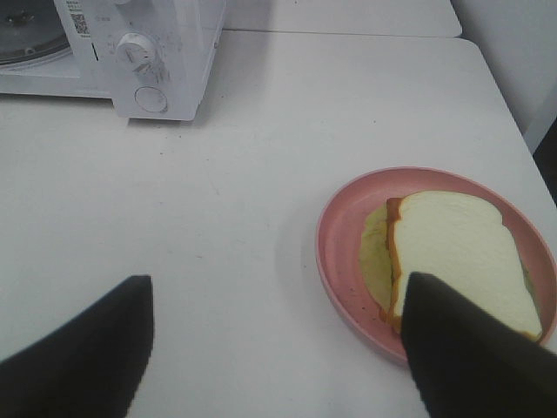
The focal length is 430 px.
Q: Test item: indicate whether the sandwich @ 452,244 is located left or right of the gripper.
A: right
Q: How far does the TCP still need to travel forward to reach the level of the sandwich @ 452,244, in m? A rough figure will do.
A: approx. 0.22 metres
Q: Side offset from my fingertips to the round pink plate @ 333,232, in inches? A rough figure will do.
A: 2 inches to the right
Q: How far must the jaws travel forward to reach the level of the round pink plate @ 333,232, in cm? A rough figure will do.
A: approx. 27 centimetres
